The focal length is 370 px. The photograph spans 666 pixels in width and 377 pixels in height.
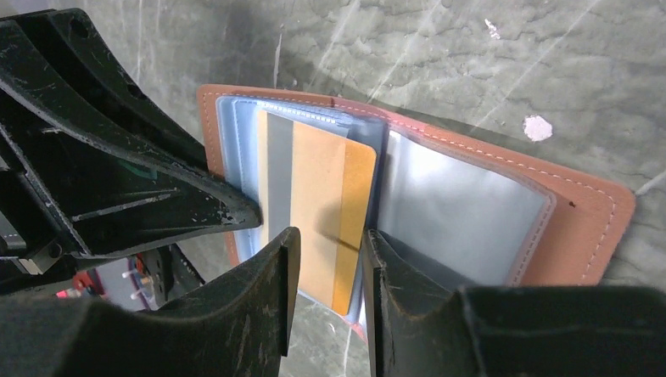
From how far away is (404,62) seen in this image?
0.12 metres

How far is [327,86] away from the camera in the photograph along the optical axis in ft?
0.50

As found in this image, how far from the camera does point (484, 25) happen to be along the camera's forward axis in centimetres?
10.2

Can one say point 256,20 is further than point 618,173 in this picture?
Yes

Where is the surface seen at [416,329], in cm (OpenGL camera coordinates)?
(1.0, -1.7, -4.5)

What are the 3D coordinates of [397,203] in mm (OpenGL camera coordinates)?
(23, -5, -133)

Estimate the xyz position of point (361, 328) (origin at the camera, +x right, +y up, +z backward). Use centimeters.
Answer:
(1.3, -6.3, -16.6)

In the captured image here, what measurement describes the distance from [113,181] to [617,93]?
184 millimetres

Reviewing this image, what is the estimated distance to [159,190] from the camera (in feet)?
0.55

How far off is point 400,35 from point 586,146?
66mm

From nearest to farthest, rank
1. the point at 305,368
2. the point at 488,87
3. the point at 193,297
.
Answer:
the point at 193,297
the point at 488,87
the point at 305,368

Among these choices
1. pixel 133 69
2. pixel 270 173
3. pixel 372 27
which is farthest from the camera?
pixel 133 69

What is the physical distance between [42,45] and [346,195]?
0.464 ft

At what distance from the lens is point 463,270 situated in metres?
0.12

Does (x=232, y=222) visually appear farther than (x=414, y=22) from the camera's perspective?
Yes

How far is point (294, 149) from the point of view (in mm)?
146

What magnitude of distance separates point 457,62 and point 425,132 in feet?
0.08

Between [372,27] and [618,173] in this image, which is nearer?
[618,173]

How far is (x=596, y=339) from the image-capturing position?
3.1 cm

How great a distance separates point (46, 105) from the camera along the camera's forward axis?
13.8 centimetres

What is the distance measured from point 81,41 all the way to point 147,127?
46 mm

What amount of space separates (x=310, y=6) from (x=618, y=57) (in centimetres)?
10.9

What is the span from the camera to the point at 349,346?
0.611 ft
